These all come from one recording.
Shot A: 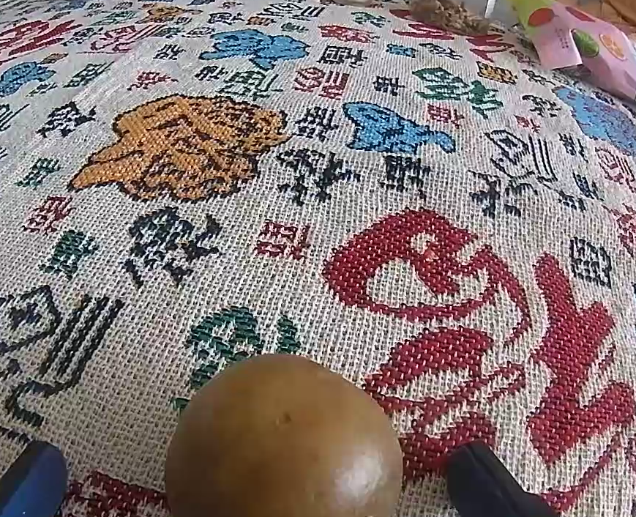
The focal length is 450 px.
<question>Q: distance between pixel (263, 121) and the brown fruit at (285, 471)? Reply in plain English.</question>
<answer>I get 7.2 inches.</answer>
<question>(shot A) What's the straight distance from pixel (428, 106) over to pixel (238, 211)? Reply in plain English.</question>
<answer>About 5.5 inches apart.</answer>
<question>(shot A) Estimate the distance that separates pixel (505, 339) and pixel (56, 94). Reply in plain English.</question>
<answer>approx 10.7 inches</answer>
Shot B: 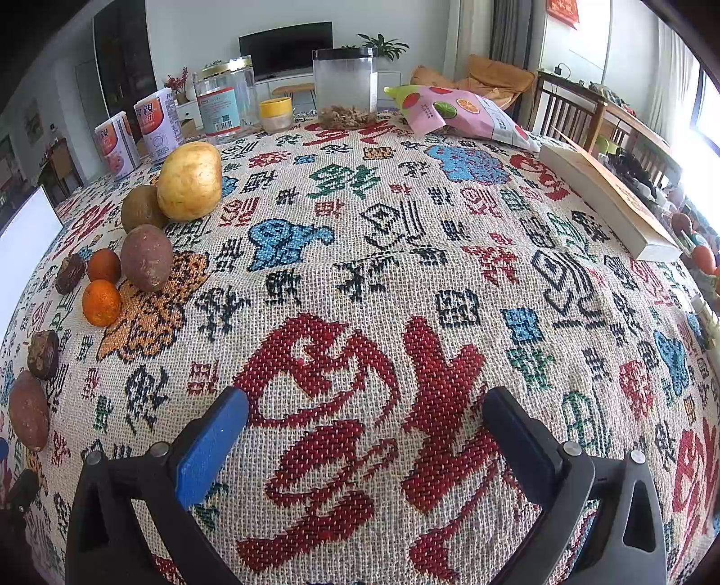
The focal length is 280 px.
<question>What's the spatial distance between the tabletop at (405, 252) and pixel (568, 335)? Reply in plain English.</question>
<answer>Just about 4.2 inches.</answer>
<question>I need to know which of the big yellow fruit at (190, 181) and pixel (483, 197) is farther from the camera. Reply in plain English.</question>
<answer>Looks like pixel (483, 197).</answer>
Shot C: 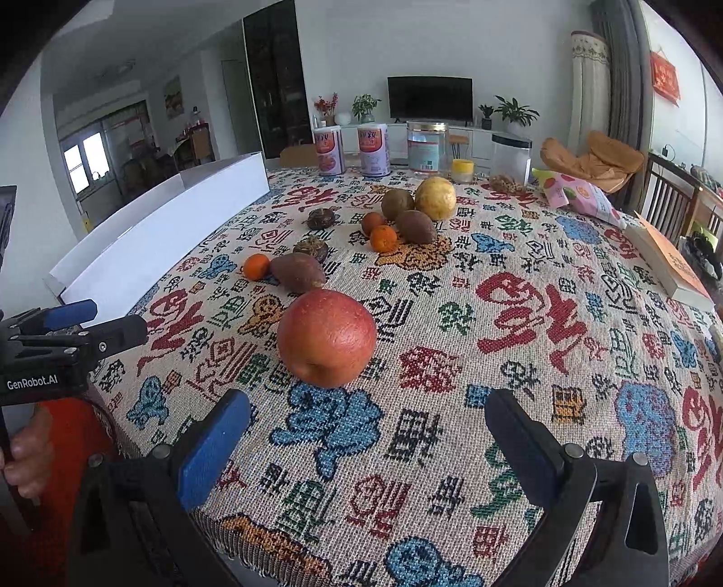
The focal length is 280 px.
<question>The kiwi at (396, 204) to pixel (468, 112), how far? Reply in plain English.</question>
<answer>Roughly 105.5 inches in a straight line.</answer>
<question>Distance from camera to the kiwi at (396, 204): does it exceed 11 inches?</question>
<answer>Yes</answer>
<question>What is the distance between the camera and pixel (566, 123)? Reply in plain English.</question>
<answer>The depth is 66.9 inches.</answer>
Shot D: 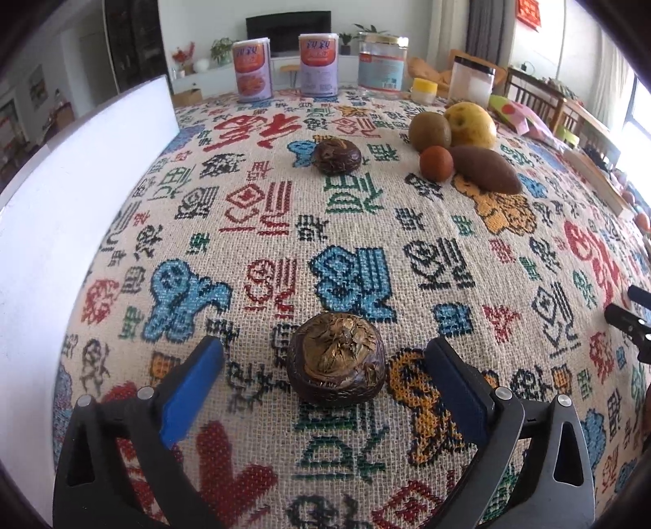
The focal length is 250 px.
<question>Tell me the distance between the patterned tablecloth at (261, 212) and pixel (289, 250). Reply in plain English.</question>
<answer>About 1.7 inches.</answer>
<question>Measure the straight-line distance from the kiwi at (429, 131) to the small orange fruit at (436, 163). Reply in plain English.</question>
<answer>My estimate is 2.1 inches.</answer>
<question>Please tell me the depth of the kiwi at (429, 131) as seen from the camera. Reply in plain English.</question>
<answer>About 8.0 inches.</answer>
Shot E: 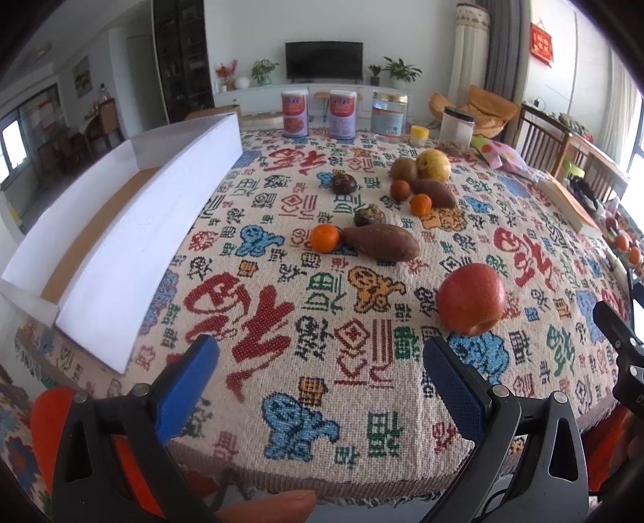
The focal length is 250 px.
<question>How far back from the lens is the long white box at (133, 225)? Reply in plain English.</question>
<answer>Around 7.8 inches.</answer>
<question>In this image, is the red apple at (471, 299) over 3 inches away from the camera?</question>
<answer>Yes</answer>
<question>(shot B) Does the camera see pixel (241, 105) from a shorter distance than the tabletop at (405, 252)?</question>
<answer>No</answer>
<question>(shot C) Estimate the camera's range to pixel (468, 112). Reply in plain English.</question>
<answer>I'd say 82.4 inches.</answer>
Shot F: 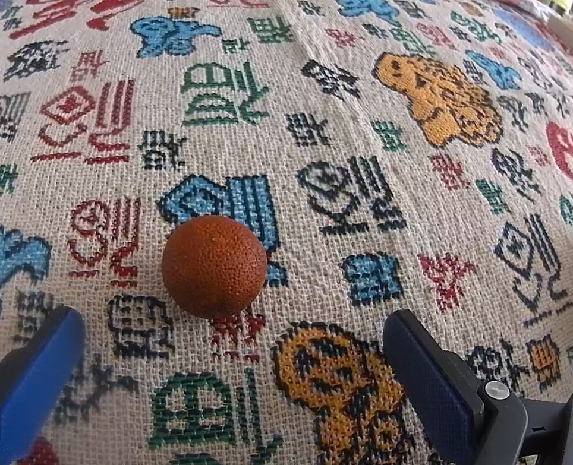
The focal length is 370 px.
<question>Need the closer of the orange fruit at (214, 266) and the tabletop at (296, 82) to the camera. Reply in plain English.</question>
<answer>The orange fruit is nearer.</answer>
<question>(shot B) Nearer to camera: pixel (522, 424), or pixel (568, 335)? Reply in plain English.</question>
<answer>That would be pixel (522, 424).</answer>
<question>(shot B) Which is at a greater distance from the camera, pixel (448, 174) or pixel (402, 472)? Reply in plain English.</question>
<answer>Pixel (448, 174), it's more distant.</answer>
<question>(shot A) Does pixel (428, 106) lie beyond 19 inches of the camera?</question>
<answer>No</answer>
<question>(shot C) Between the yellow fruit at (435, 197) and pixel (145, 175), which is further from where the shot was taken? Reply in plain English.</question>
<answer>Pixel (145, 175).</answer>
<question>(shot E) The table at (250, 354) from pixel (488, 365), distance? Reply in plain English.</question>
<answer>8.7 inches or so.</answer>
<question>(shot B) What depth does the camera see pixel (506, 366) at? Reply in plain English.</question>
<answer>About 4.6 inches from the camera.</answer>
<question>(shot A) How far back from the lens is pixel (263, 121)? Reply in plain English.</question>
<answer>I'd estimate 8.4 inches.</answer>
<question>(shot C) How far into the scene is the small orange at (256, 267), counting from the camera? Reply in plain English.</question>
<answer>That's 11.7 inches.</answer>
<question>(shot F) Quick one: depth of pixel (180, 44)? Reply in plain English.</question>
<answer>It's roughly 7.7 inches from the lens.</answer>
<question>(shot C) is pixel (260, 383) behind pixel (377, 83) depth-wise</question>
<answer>No</answer>
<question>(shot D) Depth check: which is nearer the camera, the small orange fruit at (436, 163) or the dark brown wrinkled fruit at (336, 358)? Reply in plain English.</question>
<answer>The closer one is the dark brown wrinkled fruit.</answer>
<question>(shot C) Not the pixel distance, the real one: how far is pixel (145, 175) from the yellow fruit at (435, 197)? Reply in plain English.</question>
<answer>~202.5 inches</answer>
